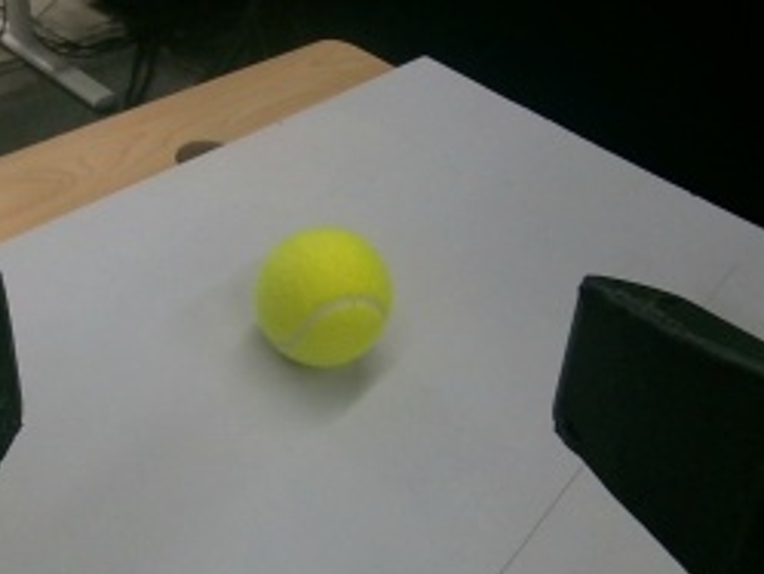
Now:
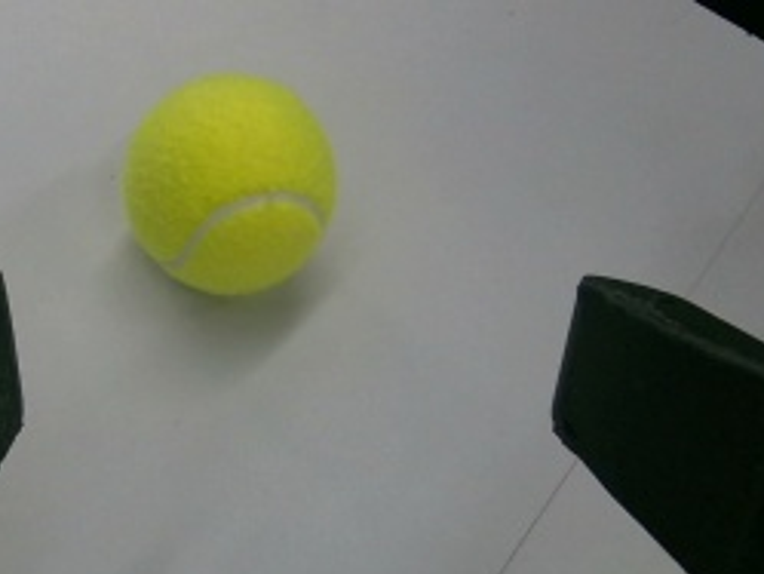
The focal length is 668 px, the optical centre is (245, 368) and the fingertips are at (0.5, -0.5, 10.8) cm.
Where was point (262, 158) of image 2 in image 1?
[348, 275]
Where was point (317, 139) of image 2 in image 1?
[381, 265]
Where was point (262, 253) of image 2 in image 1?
[345, 337]
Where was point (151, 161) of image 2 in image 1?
[277, 278]
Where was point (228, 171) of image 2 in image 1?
[328, 284]
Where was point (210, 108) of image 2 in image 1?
[315, 247]
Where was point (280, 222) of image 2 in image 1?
[359, 317]
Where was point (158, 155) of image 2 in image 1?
[282, 274]
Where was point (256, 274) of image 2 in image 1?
[340, 352]
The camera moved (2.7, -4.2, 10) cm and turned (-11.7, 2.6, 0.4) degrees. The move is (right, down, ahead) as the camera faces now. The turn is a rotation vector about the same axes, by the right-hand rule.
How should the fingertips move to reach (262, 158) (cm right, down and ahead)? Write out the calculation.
Match in image 1: (348, 275)
Lens distortion: small
Corrected for the turn = (348, 275) rotated by (11.7, -2.6, -0.4) degrees = (320, 130)
Shift in x = 320 - 262 = 58 px
Pixels from centre = 320 - 245 = 75 px
Depth = (focal length × move right - pixels from centre × move ahead) / shift = (668 × 2.7 - 75 × 10) / 58 = (1803.6 - 750) / 58 = 1053.6 / 58 = 18.2 cm
Right of the camera = (x - centre x) × depth / focal length = (262 - 245) × 18.2 / 668 = 0.5 cm
Down from the camera = (y - centre y) × depth / focal length = (158 - 368) × 18.2 / 668 = -5.7 cm
Offset = (right, down, depth) - fingertips = (0.5, -5.7, 18.2) - (0.5, -0.5, 10.8) = (0.0, -5.2, 7.4) cm
Between the fingers? no
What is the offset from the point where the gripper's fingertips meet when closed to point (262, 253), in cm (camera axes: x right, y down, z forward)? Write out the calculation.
Match in image 1: (345, 337)
Lens distortion: small
Corrected for the turn = (345, 337) rotated by (11.7, -2.6, -0.4) degrees = (316, 197)
Shift in y = 197 - 253 = -56 px
Pixels from centre = 197 - 368 = -171 px
Depth = (focal length × move down - pixels from centre × move ahead) / shift = (668 × (-4.2) - (-171) × 10) / (-56) = (-2805.6 - (-1710)) / (-56) = -1095.6 / (-56) = 19.6 cm
Right of the camera = (x - centre x) × depth / focal length = (262 - 245) × 19.6 / 668 = 0.5 cm
Down from the camera = (y - centre y) × depth / focal length = (253 - 368) × 19.6 / 668 = -3.4 cm
Offset = (right, down, depth) - fingertips = (0.5, -3.4, 19.6) - (0.5, -0.5, 10.8) = (0.0, -2.9, 8.8) cm
Between the fingers? no
